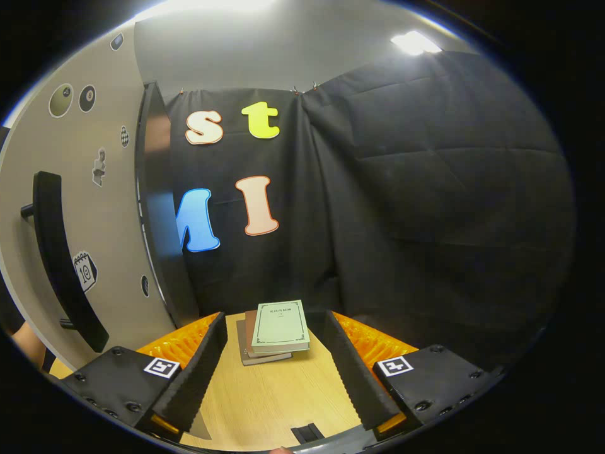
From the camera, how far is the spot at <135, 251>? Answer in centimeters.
approximately 23.0 centimeters
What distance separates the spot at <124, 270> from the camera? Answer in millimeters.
approximately 184 millimeters
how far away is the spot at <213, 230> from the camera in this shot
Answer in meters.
approximately 0.738 meters
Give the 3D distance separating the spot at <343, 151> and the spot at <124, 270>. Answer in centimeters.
approximately 85.7 centimeters
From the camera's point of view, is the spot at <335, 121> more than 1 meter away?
no
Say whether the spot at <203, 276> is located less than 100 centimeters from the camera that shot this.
yes
